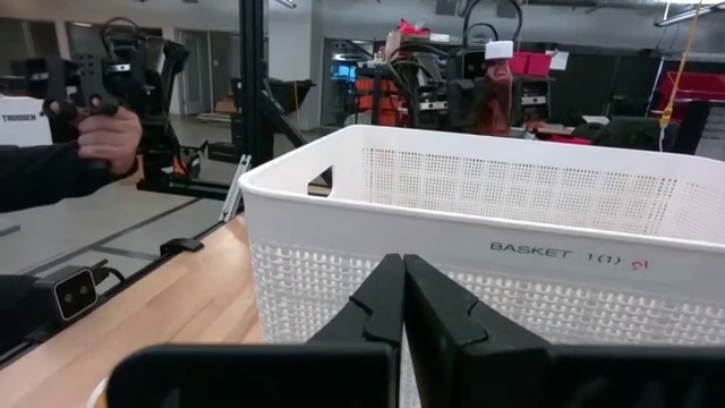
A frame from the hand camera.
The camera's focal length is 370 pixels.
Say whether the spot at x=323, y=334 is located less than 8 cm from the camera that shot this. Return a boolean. true
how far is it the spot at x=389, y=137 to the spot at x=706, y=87 ~397.8 cm
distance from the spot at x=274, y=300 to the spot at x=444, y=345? About 13.2 cm, straight-line.
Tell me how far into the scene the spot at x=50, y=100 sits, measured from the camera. 44.6 cm from the camera.
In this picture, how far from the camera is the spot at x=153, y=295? I'd estimate 43.7 cm.
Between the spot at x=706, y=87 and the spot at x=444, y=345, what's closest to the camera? The spot at x=444, y=345 is nearer.
